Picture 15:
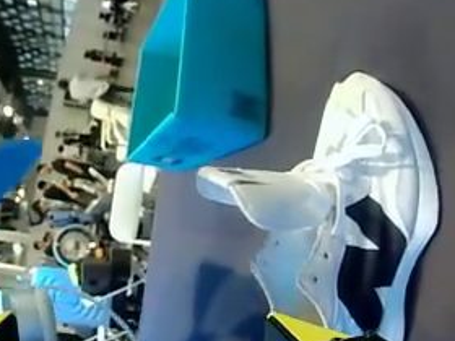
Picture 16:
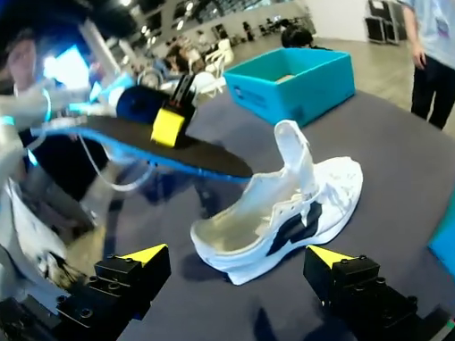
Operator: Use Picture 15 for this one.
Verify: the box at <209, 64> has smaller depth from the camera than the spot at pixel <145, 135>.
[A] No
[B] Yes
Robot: B
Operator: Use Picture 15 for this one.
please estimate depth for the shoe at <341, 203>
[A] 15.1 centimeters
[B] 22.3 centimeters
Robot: B
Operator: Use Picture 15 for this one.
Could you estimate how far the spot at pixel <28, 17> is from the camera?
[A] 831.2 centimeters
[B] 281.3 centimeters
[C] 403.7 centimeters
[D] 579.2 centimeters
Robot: D
